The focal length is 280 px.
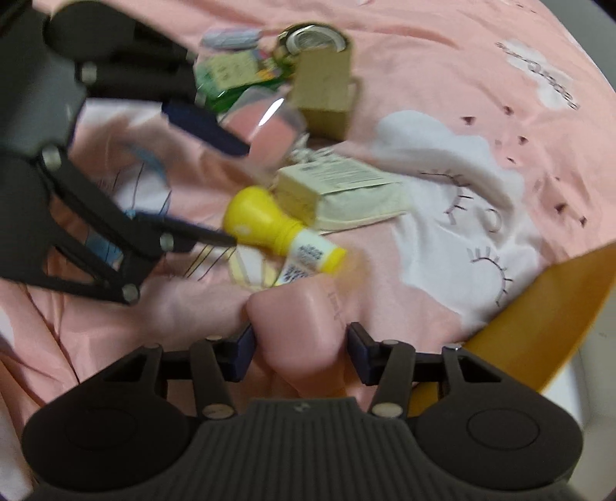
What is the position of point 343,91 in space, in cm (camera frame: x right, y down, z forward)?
(2.9, -12.1, 18.2)

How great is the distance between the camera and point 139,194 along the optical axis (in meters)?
0.176

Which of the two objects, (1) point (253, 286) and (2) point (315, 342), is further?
(1) point (253, 286)

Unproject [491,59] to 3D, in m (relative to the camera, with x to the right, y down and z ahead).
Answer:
(0.270, -0.286, 0.269)

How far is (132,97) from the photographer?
0.329 ft

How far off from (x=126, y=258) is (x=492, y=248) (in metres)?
0.264

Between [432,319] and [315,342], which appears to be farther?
[432,319]

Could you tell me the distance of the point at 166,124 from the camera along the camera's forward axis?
0.194m

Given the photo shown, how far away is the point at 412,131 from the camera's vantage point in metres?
0.205

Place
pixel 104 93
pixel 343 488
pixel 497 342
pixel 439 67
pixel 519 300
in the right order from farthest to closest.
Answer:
1. pixel 439 67
2. pixel 519 300
3. pixel 497 342
4. pixel 104 93
5. pixel 343 488

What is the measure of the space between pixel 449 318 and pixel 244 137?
19.4cm

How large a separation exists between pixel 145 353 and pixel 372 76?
10.71 inches

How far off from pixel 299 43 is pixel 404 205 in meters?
0.184

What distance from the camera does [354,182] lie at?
183mm

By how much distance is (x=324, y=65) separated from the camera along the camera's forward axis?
18.2 cm

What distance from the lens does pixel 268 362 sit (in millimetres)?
123

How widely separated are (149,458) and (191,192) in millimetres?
193

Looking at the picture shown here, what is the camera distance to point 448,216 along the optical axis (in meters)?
0.212

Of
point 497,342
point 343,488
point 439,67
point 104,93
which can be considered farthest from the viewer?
point 439,67

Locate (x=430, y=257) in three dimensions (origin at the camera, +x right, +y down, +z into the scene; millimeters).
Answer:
(94, -2, 200)

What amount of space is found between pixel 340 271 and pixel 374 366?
8.5 centimetres

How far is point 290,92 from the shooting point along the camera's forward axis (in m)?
0.185

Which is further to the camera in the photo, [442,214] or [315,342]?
[442,214]
